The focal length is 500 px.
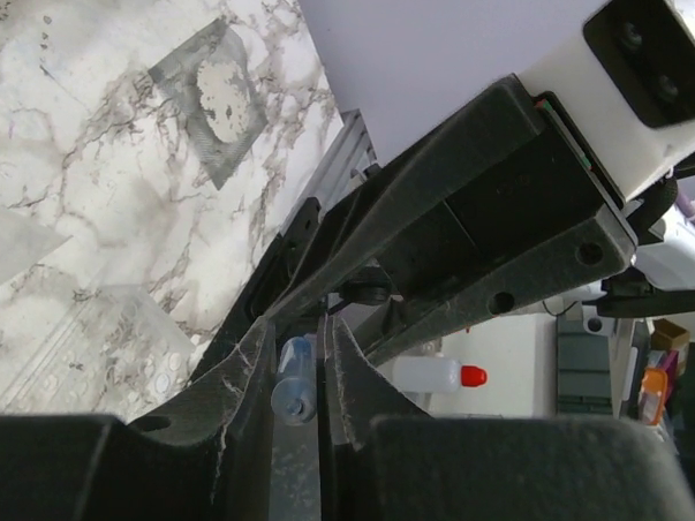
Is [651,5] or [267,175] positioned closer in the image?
[651,5]

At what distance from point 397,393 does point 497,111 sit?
0.109 m

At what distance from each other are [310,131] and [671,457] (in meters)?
0.640

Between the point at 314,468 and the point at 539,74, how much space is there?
1.698 ft

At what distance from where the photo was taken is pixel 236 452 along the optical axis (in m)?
0.064

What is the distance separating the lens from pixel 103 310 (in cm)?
34.7

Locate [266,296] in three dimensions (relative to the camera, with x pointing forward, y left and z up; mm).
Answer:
(520, 85, -38)

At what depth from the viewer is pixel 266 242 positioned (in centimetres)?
53.8

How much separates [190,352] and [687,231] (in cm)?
39.9

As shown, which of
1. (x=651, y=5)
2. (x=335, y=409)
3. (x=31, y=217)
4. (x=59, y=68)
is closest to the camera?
(x=335, y=409)

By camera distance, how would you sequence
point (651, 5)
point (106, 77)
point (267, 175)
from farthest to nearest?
point (267, 175)
point (106, 77)
point (651, 5)

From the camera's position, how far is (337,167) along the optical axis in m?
0.699

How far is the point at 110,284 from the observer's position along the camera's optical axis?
1.160 feet

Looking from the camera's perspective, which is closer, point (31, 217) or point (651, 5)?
point (651, 5)

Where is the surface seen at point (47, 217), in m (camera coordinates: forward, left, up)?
(0.313, 0.194, 0.028)

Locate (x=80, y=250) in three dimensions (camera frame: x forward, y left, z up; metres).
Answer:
(0.333, 0.184, 0.007)

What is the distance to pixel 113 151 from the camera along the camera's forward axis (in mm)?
362

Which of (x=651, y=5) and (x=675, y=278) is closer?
(x=651, y=5)

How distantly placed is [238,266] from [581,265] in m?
0.371

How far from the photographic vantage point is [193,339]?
42.7cm

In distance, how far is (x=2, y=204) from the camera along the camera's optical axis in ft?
0.943

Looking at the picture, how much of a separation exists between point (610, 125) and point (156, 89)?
35.7 centimetres

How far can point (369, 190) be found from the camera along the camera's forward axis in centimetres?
21.4
